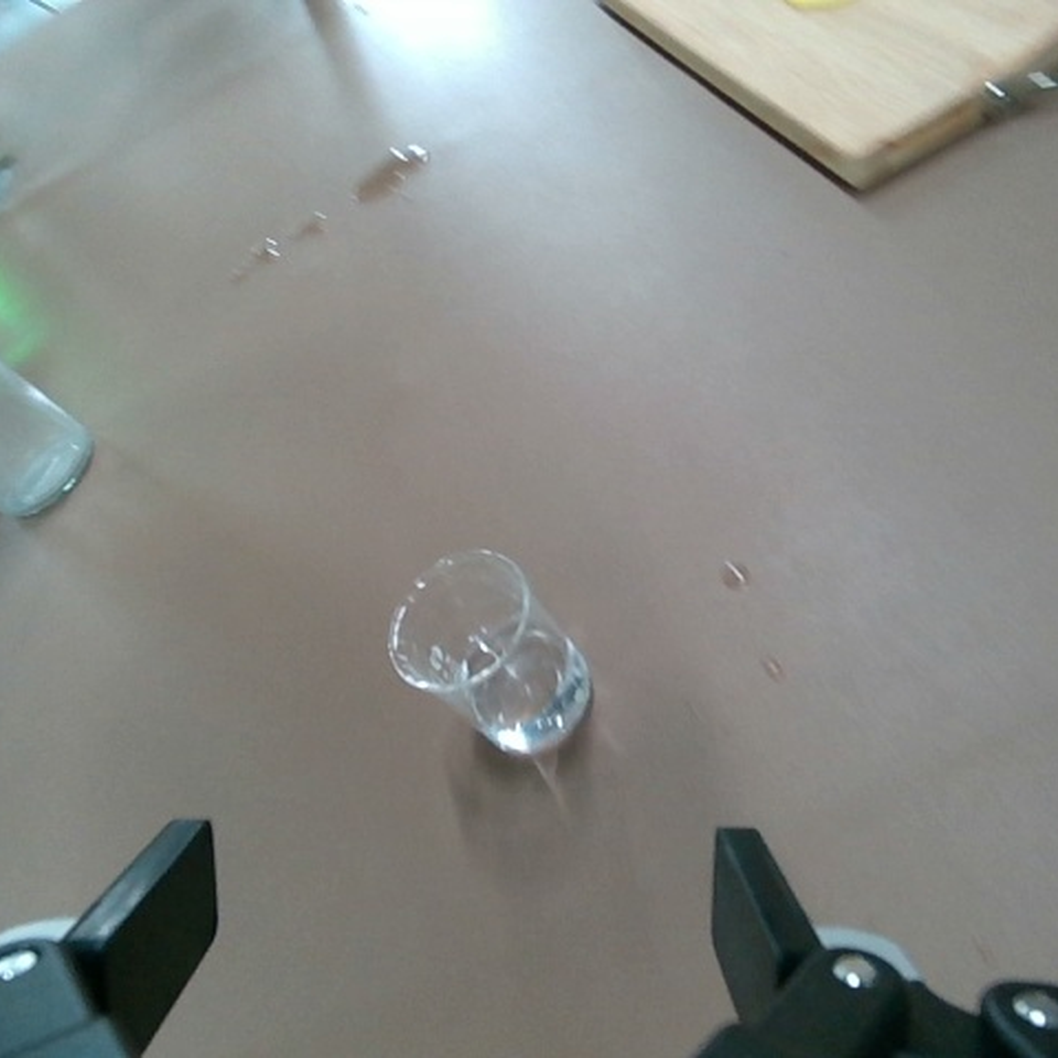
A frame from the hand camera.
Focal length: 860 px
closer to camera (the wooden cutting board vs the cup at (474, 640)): the cup
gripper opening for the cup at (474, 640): 2 inches
